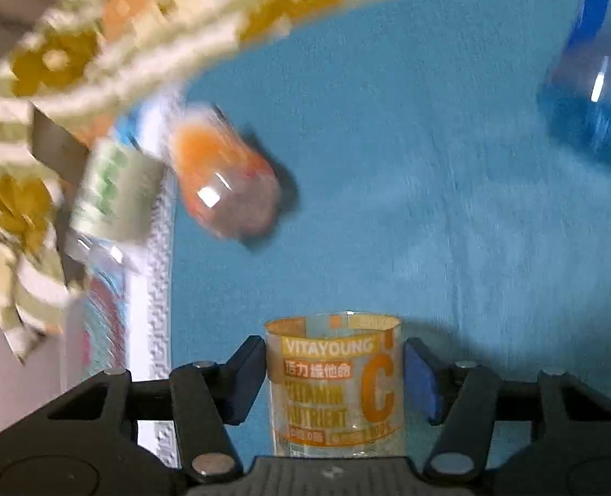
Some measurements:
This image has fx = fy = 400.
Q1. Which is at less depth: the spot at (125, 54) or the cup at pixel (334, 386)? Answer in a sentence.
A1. Measured from the camera, the closer of the spot at (125, 54) and the cup at pixel (334, 386) is the cup at pixel (334, 386).

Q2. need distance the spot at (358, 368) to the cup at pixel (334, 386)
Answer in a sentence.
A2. The estimated distance from the cup at pixel (334, 386) to the spot at (358, 368) is 0.9 cm.

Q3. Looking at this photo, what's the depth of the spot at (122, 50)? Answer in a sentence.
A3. The distance between the lens and the spot at (122, 50) is 86.6 cm.

